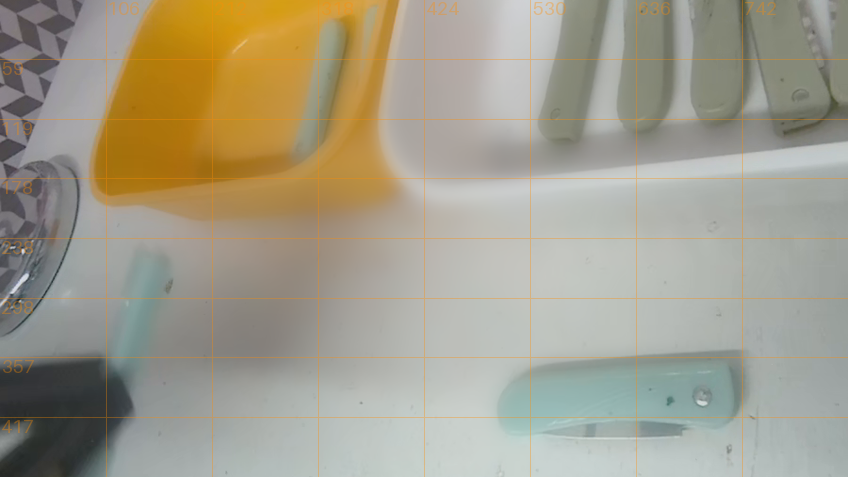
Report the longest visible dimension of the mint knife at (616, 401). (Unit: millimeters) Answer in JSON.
{"value_mm": 97}
